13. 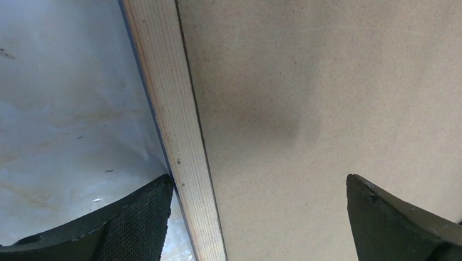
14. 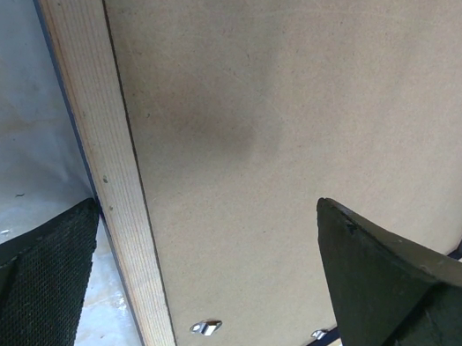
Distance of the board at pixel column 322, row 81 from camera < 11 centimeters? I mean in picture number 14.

no

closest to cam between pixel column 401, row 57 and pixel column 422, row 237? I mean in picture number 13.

pixel column 422, row 237

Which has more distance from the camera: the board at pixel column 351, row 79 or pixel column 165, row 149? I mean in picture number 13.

the board at pixel column 351, row 79

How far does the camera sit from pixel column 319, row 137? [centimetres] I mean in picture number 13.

approx. 17.6 centimeters

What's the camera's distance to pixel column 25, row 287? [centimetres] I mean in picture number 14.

approx. 8.6 centimeters

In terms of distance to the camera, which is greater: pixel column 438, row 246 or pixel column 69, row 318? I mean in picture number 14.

pixel column 438, row 246

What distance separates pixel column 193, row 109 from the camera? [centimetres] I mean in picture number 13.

approx. 13.3 centimeters

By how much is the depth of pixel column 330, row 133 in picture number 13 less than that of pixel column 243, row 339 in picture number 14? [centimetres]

9.3 centimeters

